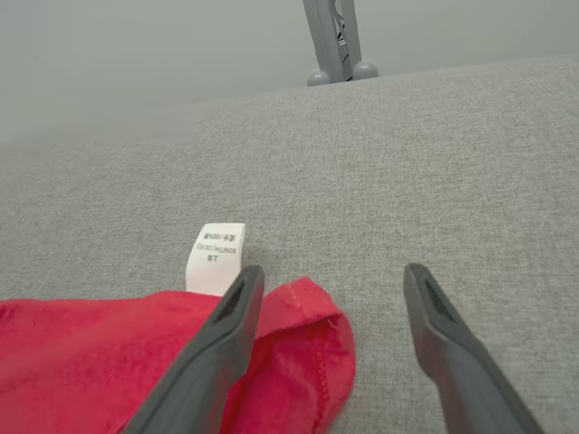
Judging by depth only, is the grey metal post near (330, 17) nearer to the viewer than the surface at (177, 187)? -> no
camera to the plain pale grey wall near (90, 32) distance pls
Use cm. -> 59.4 cm
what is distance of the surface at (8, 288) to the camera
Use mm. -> 203 mm
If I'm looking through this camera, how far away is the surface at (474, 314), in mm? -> 119 mm
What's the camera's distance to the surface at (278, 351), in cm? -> 11.8 cm
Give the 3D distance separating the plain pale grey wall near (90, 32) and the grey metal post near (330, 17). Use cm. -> 37.9 cm
